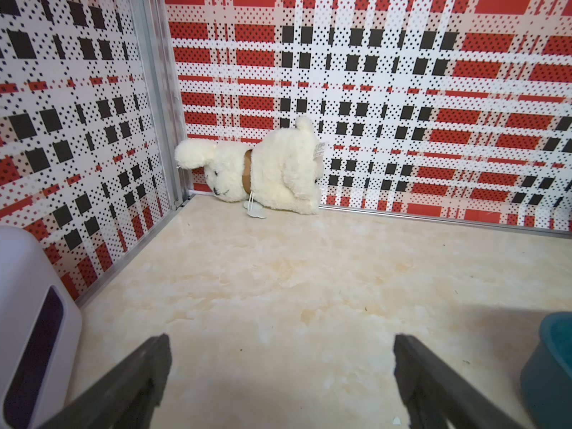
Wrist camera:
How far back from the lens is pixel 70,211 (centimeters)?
30.2 cm
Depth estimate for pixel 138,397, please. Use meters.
0.083 m
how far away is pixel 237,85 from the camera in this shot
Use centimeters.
44.4 cm
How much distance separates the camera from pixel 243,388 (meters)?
0.211 m
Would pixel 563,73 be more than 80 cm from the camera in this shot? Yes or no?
No
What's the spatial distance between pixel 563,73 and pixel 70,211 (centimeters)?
74.8 cm
